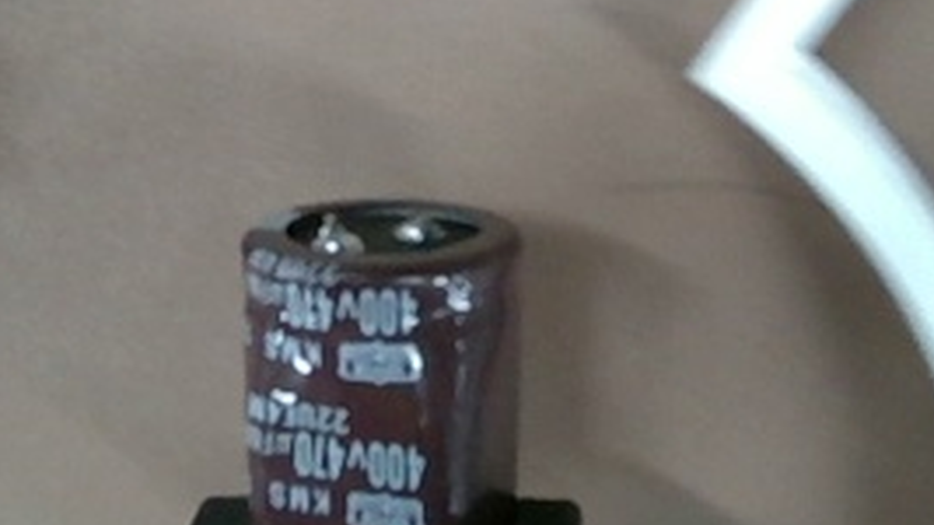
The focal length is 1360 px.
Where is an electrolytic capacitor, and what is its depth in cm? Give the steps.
Position in the image: (383, 411)
Edge pixels: (253, 509), (512, 509)
Apparent span = 512 − 253 = 259 px
Actual span ≈ 2.7 cm
Depth = focal length × actual span ÷ apparent span = 1360 × 2.7 ÷ 259 = 14.2 cm
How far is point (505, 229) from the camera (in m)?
0.149
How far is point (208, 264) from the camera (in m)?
0.188
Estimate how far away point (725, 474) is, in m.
0.178
